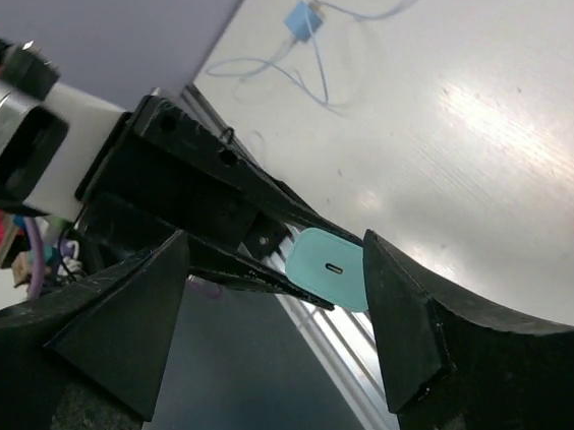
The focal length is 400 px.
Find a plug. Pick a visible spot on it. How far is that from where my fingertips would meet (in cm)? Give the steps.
Where the fingertips would meet: pixel (273, 240), depth ~ 14.9 cm
Plug: pixel (303, 12), depth ~ 59.2 cm
Ahead = object depth - fingertip depth = 59.2 - 14.9 = 44.3 cm
Right of the fingertips ~ 2.9 cm
Down from the fingertips ~ -28.3 cm
Distance = sqrt(ahead**2 + right**2 + down**2) = sqrt(44.3**2 + 2.9**2 + (-28.3)**2) = 52.6 cm
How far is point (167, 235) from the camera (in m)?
0.187
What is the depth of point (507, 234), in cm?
39.7
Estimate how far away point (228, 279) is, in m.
0.201
